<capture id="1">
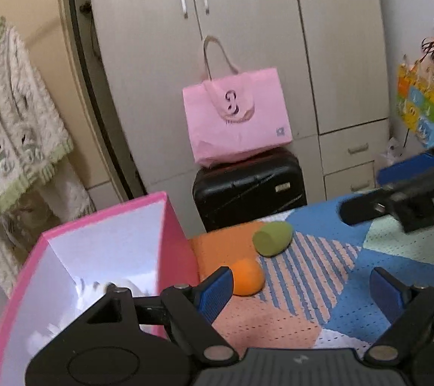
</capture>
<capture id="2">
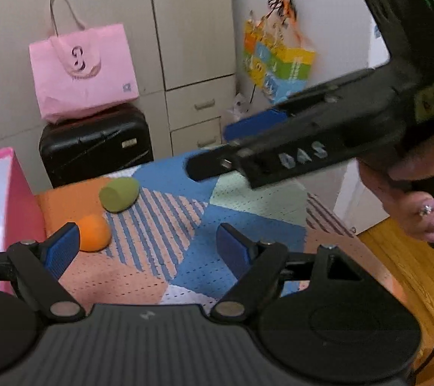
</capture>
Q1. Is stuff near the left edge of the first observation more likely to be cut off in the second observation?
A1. yes

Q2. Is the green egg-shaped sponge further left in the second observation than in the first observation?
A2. yes

